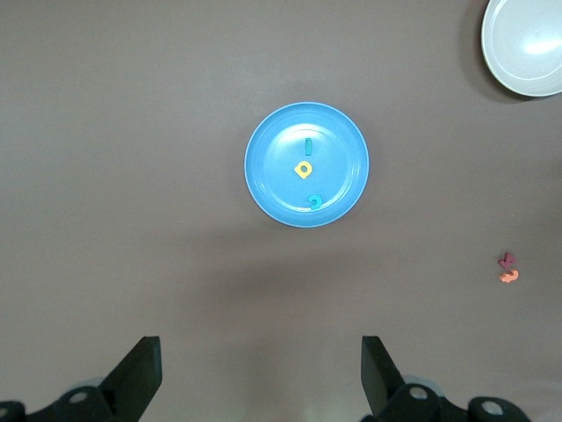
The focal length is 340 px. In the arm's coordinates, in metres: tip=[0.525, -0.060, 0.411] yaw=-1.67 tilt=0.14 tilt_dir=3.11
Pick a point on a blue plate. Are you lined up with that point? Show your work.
Blue plate: pixel (307, 154)
Where the gripper would land: (274, 197)
Error right in the image ≈ 0.055 m
Error up in the image ≈ 0.069 m
Image right, in the arm's axes = (cos(yaw), sin(yaw)) = (cos(-1.67), sin(-1.67)) = (-0.099, -0.995)
Image up, in the arm's axes = (-sin(yaw), cos(yaw)) = (0.995, -0.099)
Move = error right × image right + error up × image up = 0.055 × (-0.099, -0.995) + 0.069 × (0.995, -0.099) = (0.063, -0.062) m
Goal = tip + move = (0.525, -0.060) + (0.063, -0.062) = (0.588, -0.122) m
Distance to move = √(0.063² + (-0.062)²) = 0.088 m
Lined up (within 0.02 m)? 0.088 ≥ 0.02, so no
